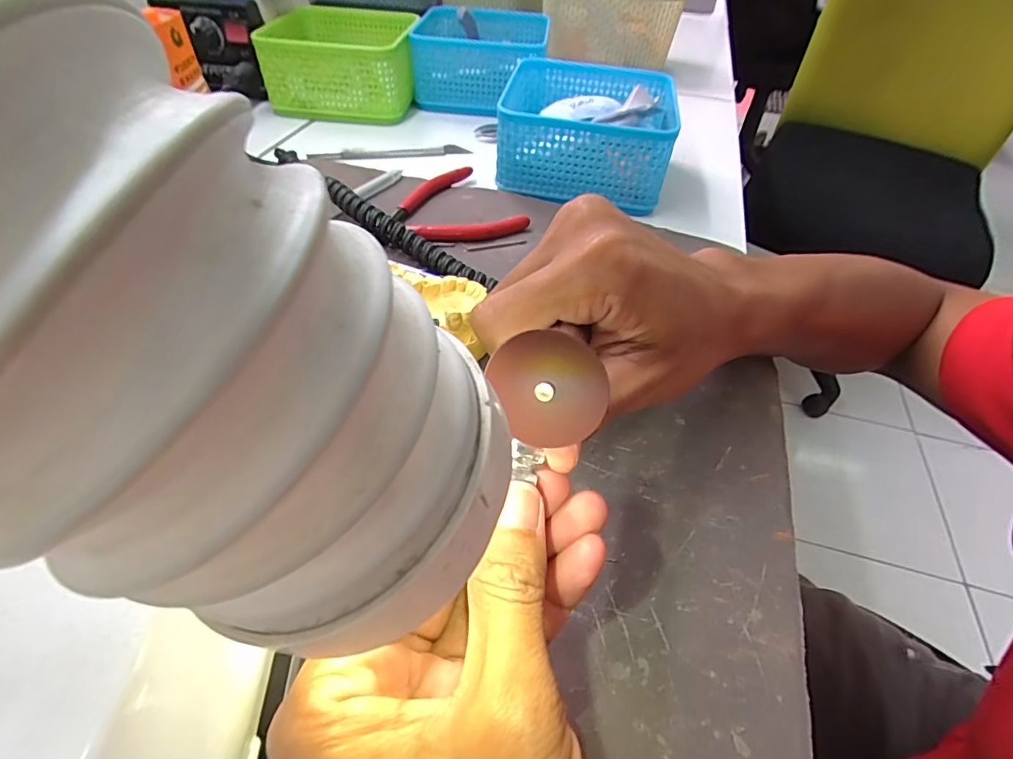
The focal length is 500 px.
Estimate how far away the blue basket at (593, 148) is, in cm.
40.9
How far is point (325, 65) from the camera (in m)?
0.464
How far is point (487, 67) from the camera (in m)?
0.491
